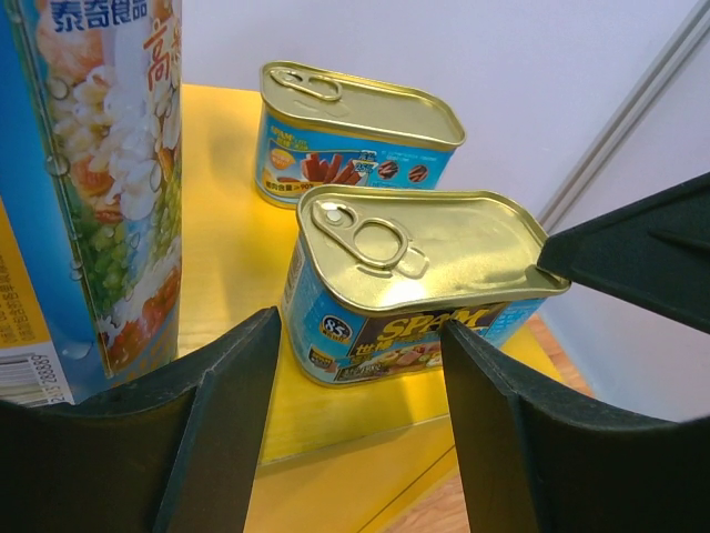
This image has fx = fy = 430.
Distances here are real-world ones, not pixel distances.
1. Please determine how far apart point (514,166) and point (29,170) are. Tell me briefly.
~70.3 centimetres
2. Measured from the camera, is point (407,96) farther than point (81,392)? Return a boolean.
true
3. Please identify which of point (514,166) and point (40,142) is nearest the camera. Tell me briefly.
It looks like point (40,142) is nearer.
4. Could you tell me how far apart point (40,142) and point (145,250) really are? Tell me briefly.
I'd say 3.7 centimetres.
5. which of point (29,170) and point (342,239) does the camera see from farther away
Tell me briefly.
That's point (342,239).
